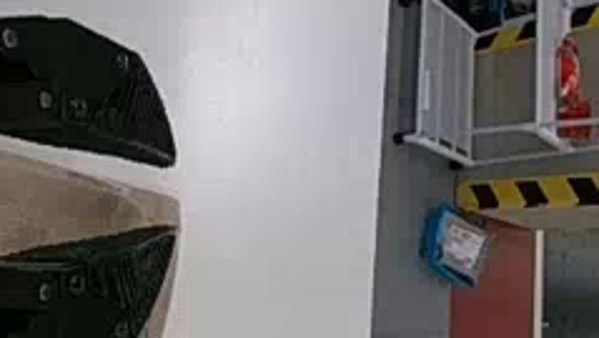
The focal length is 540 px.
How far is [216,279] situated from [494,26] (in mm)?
2096

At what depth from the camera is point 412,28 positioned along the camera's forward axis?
1.961m

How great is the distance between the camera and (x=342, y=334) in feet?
1.229

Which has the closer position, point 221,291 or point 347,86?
point 221,291

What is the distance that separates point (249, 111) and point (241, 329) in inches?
5.12

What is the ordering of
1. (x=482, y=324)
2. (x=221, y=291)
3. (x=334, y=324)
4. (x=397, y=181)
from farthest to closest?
(x=482, y=324) > (x=397, y=181) > (x=334, y=324) > (x=221, y=291)

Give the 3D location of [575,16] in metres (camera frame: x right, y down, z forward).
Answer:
(0.993, -0.553, 1.878)

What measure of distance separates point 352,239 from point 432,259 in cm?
154.2

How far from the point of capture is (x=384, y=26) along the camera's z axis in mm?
441

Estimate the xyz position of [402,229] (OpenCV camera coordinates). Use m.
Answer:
(0.352, 0.205, 1.816)

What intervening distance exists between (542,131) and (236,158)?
1442 mm

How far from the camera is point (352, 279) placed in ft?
1.268

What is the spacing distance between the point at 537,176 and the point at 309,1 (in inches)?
66.36

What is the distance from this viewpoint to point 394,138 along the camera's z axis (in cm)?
181.8

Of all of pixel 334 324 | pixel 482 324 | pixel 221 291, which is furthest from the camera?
pixel 482 324

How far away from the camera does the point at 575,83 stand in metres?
1.616

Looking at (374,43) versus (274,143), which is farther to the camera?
(374,43)

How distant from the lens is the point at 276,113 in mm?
353

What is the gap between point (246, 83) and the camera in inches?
13.33

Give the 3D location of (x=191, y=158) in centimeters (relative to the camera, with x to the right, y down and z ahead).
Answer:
(-5.8, -0.5, 30.7)

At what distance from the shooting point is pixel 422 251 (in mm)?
1877

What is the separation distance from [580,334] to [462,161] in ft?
6.036

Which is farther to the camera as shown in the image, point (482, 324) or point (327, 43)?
point (482, 324)
